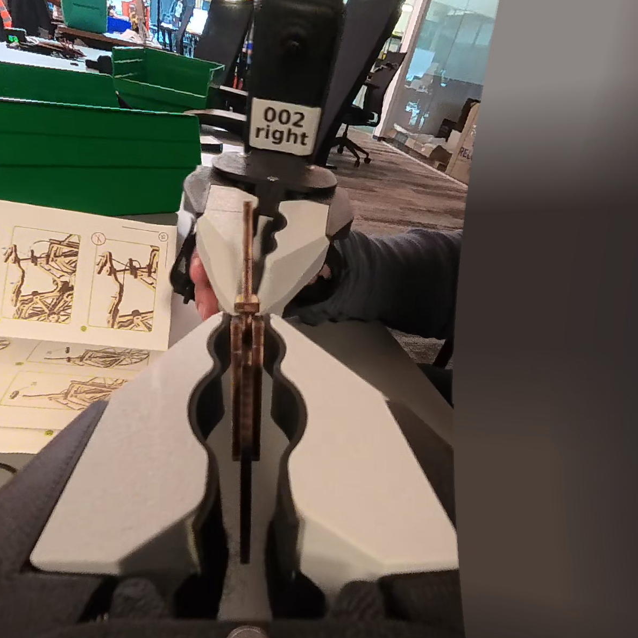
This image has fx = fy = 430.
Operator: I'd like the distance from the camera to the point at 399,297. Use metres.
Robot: About 0.376 metres
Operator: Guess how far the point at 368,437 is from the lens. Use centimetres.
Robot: About 8.7 centimetres
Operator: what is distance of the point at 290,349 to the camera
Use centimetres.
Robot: About 11.4 centimetres
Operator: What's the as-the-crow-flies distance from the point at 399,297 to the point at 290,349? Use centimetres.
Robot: About 27.2 centimetres
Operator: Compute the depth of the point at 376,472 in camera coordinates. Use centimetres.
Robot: About 7.9 centimetres
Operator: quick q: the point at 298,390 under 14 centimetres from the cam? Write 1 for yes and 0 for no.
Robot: 1
